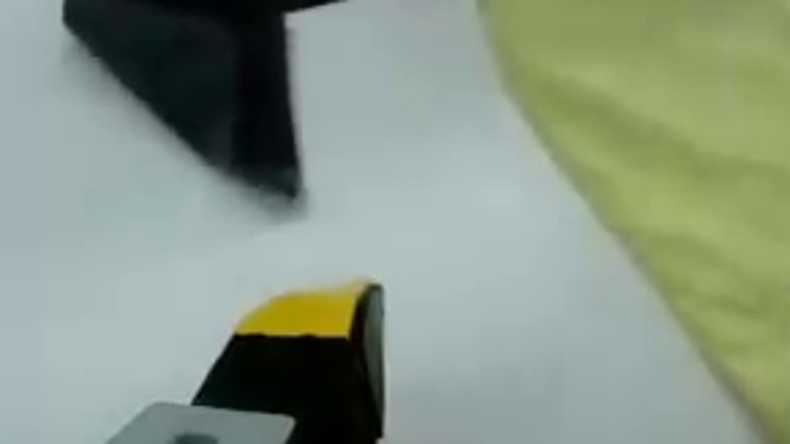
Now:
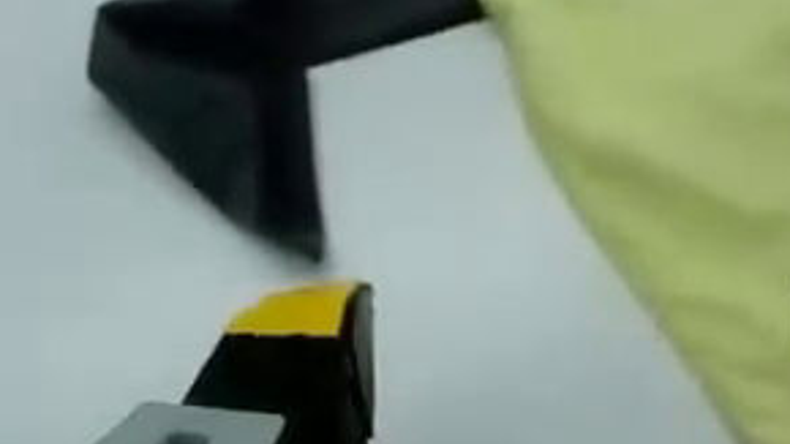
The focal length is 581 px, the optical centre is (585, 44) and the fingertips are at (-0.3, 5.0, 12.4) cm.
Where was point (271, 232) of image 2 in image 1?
[246, 170]
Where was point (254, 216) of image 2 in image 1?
[231, 156]
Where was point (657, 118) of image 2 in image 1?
[627, 72]
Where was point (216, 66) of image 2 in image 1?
[195, 9]
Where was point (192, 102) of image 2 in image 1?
[169, 42]
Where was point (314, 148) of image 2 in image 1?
[292, 91]
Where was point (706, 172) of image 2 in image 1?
[677, 122]
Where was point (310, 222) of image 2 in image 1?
[286, 160]
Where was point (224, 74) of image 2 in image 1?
[203, 16]
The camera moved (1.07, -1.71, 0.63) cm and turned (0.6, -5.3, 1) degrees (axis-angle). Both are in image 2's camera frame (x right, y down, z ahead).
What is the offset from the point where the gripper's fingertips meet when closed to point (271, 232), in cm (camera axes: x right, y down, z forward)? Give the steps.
Same point in image 1: (246, 170)
Lens distortion: too large to triangulate
Depth ~ 15.9 cm
Right of the camera ~ -10.1 cm
Down from the camera ~ 6.0 cm
From the fingertips = (right, down, depth) - fingertips = (-10.1, 6.0, 15.9) - (-0.3, 5.0, 12.4) = (-9.8, 1.0, 3.5) cm
Would the fingertips close on that exact spot? no
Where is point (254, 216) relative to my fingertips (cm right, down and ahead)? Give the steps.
Same point in image 1: (231, 156)
Lens distortion: too large to triangulate
Depth ~ 15.7 cm
Right of the camera ~ -10.5 cm
Down from the camera ~ 5.5 cm
From the fingertips = (right, down, depth) - fingertips = (-10.5, 5.5, 15.7) - (-0.3, 5.0, 12.4) = (-10.2, 0.5, 3.3) cm
Would the fingertips close on that exact spot? no
